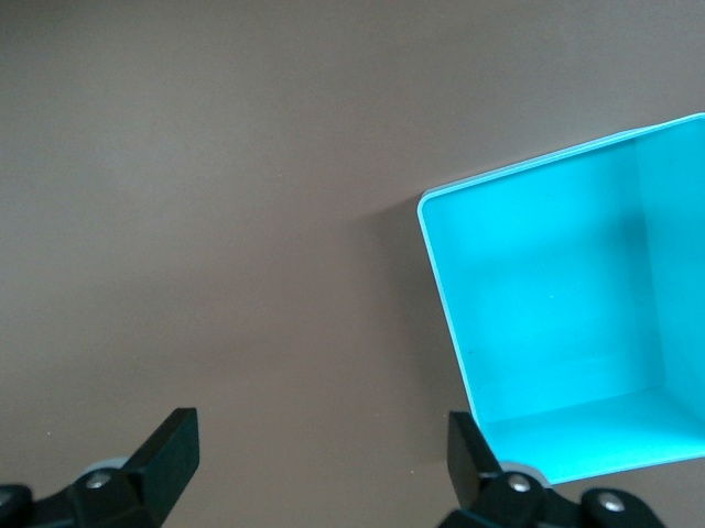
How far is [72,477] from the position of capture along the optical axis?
0.589 metres

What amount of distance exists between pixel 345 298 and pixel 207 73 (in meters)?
0.281

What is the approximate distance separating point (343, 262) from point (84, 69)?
1.115 ft

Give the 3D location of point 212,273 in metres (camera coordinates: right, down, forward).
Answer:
(-0.166, 0.009, 0.495)

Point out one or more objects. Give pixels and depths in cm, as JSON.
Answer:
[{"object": "bin", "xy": [551, 330], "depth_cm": 48.6}]

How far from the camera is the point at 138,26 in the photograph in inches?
16.86

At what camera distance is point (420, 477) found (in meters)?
0.554

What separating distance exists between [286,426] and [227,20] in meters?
0.469

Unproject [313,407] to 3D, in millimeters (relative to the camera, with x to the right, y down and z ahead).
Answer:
(-53, 178, 535)

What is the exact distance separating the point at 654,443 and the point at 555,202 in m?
0.266

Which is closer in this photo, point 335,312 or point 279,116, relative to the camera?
point 279,116

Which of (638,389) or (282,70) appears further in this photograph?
(638,389)

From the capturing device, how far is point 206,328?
0.514 metres

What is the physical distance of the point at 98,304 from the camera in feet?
1.689

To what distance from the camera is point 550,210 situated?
1.477ft

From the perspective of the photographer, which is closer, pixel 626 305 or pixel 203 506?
pixel 626 305

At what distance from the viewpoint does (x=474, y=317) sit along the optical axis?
489 millimetres

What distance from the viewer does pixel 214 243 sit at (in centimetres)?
48.5
